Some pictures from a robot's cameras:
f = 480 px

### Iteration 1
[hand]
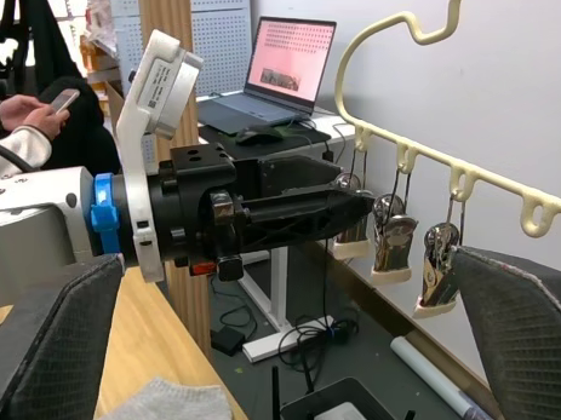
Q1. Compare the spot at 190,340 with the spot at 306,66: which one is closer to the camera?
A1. the spot at 190,340

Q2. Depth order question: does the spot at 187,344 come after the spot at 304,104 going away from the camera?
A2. no

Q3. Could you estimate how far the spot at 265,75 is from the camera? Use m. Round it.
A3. about 1.4 metres

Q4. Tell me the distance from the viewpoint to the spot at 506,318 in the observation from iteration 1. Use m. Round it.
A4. about 0.1 metres


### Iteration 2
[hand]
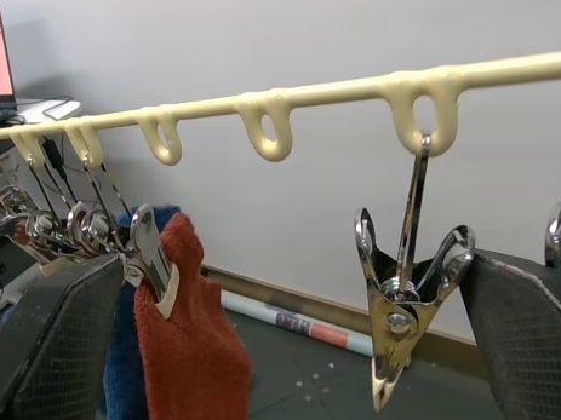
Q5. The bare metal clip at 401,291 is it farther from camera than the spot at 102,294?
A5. yes

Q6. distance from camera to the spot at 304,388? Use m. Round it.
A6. about 1.1 metres

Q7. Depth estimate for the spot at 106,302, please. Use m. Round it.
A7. about 0.1 metres

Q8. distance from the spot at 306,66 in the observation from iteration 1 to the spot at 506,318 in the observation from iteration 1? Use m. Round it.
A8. about 1.2 metres

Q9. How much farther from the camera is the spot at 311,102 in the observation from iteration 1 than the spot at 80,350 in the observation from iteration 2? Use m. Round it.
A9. 1.1 metres


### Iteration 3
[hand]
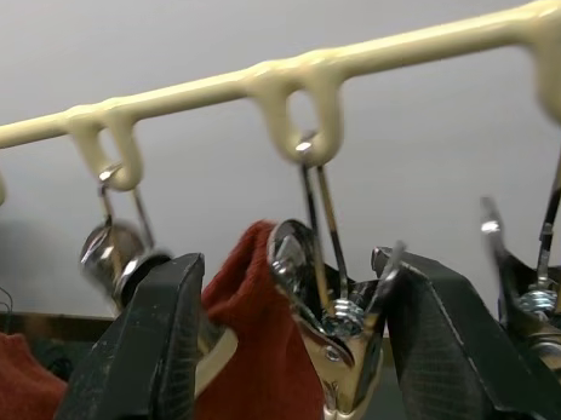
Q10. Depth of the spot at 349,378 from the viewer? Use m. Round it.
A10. about 0.1 metres

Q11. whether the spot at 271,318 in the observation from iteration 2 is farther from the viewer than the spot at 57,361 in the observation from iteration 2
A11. yes

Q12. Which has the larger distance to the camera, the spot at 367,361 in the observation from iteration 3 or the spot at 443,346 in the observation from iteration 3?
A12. the spot at 367,361 in the observation from iteration 3

